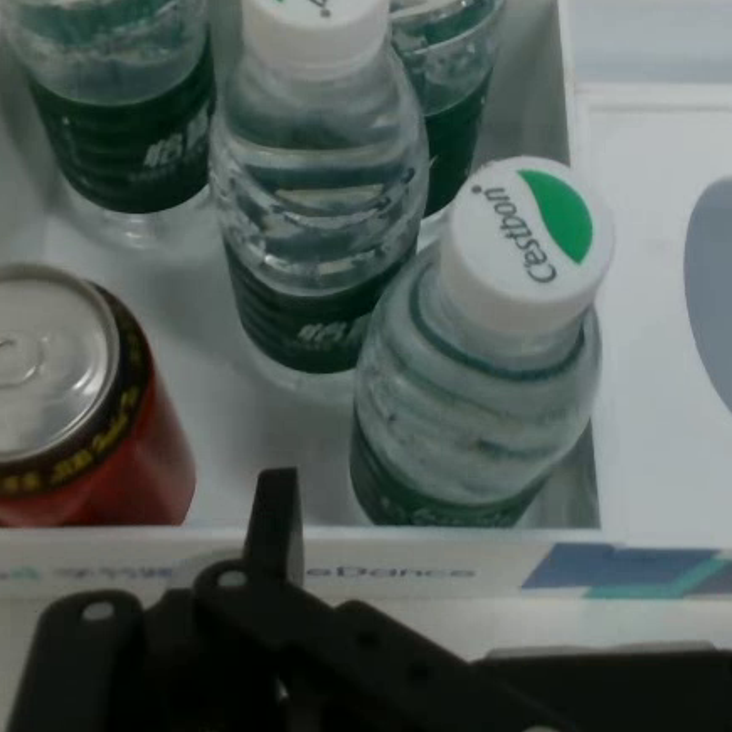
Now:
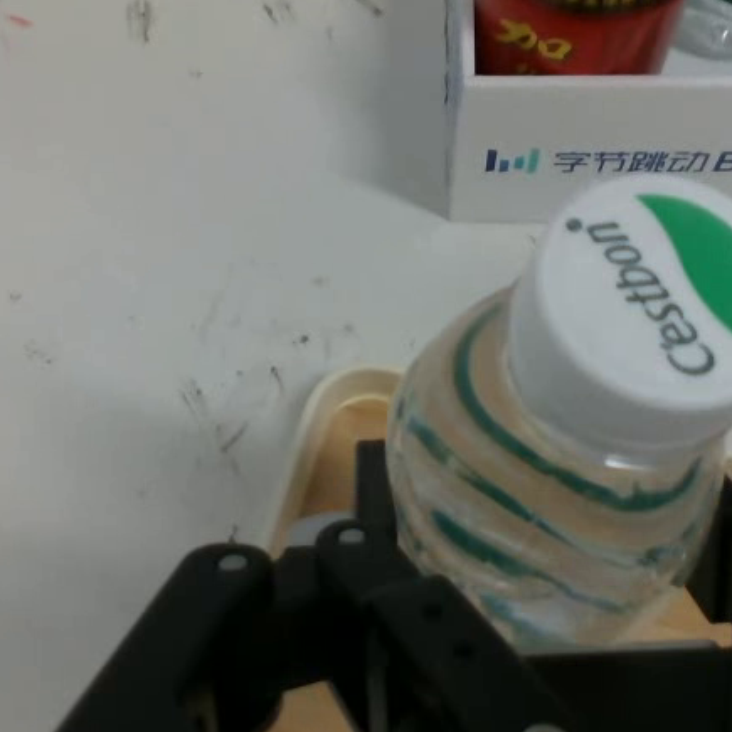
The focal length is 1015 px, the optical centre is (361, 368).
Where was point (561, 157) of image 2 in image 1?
[62, 571]
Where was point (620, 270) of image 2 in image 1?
moved
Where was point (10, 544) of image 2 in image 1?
out of view
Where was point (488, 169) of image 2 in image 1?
out of view
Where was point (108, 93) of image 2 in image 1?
out of view
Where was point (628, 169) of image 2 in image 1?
[142, 576]
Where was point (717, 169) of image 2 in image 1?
hidden
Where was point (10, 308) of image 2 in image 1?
out of view
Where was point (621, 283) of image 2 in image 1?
moved
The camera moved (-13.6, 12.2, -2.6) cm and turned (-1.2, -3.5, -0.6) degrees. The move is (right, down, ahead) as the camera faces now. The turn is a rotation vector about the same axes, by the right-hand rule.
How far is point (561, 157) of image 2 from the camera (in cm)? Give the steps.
Same point in image 1: (62, 571)
Lens distortion: small
Corrected for the turn = (62, 571) rotated by (1.2, 3.5, 0.6) degrees = (127, 543)
Parallax in x = 127 - 561 = -434 px
Pixels from centre = 127 - 361 = -234 px
Depth = (focal length * move right - pixels from centre * move ahead) / parallax = (1015 * (-13.6) - (-234) * (-2.6)) / (-434) = (-13804 - 608.4) / (-434) = -14412.4 / (-434) = 33.2 cm
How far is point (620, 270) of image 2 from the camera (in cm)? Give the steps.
Same point in image 1: it moved, so can't triangulate
Depth ~ 13.2 cm
